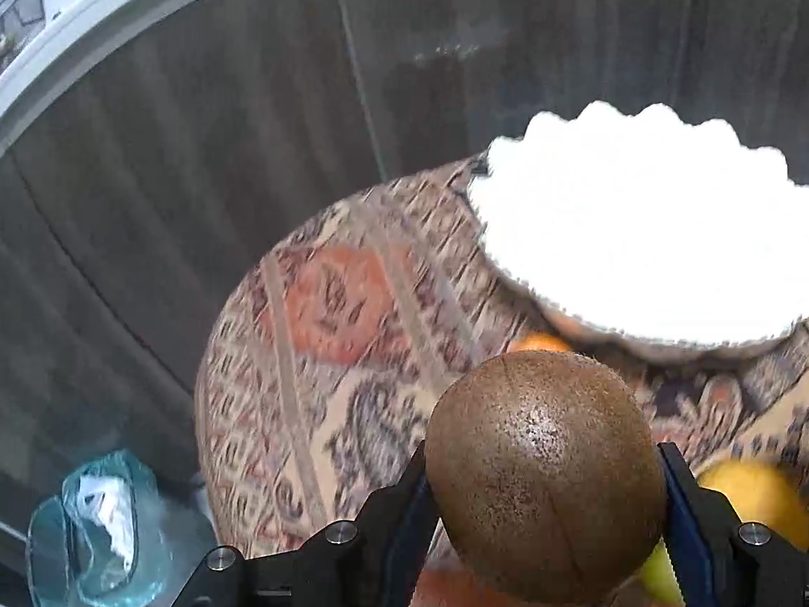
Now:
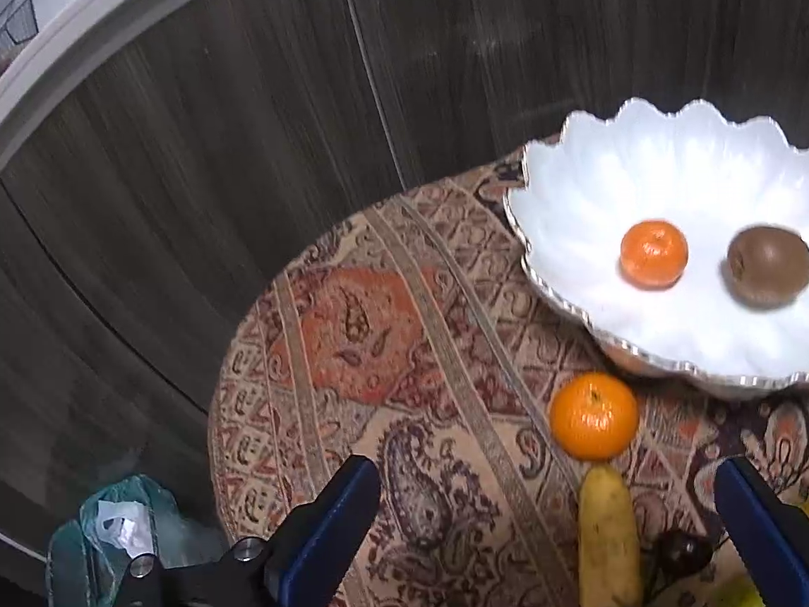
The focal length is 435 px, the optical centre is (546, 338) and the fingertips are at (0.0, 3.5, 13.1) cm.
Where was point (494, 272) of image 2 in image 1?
[461, 253]
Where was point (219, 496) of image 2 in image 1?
[202, 450]
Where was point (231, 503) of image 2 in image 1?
[213, 455]
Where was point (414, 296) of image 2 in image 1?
[388, 272]
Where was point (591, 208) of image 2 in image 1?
[549, 199]
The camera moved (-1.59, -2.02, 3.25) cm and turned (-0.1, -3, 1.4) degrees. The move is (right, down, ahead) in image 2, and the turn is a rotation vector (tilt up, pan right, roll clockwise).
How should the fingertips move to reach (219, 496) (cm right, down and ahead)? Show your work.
Match in image 1: (202, 450)
Lens distortion: too large to triangulate
Depth by eye ≈ 22.1 cm
Right of the camera ≈ -22.5 cm
Down from the camera ≈ 10.9 cm
From the fingertips = (right, down, depth) − fingertips = (-22.5, 10.9, 22.1) − (0.0, 3.5, 13.1) = (-22.5, 7.4, 9.0) cm
Would the fingertips close on that exact spot? no
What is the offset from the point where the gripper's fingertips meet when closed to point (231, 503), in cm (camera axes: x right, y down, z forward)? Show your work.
Match in image 1: (213, 455)
Lens distortion: too large to triangulate
Depth by eye ≈ 21.6 cm
Right of the camera ≈ -20.8 cm
Down from the camera ≈ 10.9 cm
From the fingertips = (right, down, depth) − fingertips = (-20.8, 10.9, 21.6) − (0.0, 3.5, 13.1) = (-20.8, 7.4, 8.5) cm
Would the fingertips close on that exact spot? no
